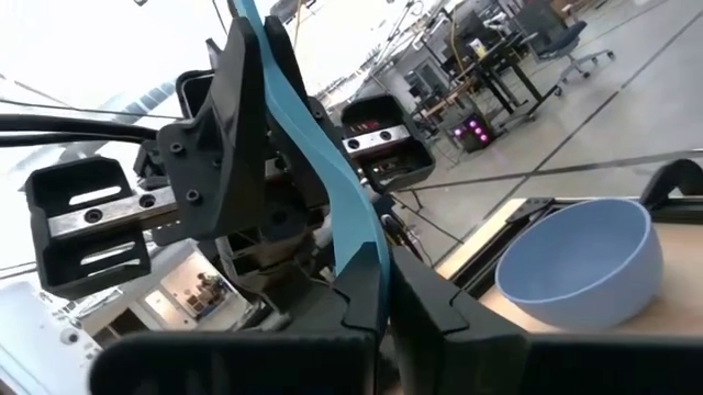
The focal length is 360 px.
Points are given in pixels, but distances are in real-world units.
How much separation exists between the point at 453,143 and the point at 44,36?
437.8 cm

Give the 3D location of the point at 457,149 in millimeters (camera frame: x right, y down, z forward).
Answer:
(1496, -690, 5034)

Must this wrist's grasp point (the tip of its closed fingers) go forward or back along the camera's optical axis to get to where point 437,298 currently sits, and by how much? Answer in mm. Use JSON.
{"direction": "back", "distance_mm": 40}

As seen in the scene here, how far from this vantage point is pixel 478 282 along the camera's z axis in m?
0.518

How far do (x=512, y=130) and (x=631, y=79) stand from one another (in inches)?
55.98

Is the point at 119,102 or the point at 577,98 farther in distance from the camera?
the point at 577,98

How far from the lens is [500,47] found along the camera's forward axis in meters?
4.220

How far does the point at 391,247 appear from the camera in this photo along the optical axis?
10.1 centimetres

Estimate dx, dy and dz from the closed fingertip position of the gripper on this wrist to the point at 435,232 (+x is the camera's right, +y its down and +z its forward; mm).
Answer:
(810, 308, 3379)

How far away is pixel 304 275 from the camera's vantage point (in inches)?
10.84

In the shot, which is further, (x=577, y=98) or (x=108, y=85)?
(x=577, y=98)

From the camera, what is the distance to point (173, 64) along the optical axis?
130.53 inches

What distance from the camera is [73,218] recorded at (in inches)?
5.57

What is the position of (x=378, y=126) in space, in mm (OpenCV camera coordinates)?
(16, -42, 207)

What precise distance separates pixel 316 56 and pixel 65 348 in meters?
3.988

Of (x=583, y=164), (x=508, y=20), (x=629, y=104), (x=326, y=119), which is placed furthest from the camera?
(x=508, y=20)

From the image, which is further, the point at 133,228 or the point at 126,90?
the point at 126,90

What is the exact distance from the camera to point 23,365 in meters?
2.957

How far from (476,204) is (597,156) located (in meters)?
1.086

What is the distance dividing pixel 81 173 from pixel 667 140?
2804mm

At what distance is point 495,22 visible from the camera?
14.428ft

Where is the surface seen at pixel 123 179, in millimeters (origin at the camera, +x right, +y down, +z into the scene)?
(-106, -9, 165)

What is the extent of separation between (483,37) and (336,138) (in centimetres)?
473.9

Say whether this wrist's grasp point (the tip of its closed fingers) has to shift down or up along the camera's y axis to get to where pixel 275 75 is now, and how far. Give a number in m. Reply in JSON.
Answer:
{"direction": "up", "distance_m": 0.056}

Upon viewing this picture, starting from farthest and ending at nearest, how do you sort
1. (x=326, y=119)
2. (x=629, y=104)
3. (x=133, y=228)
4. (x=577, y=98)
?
(x=577, y=98)
(x=629, y=104)
(x=326, y=119)
(x=133, y=228)

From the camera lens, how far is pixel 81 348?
10.885 ft

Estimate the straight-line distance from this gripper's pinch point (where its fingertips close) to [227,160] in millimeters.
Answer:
65
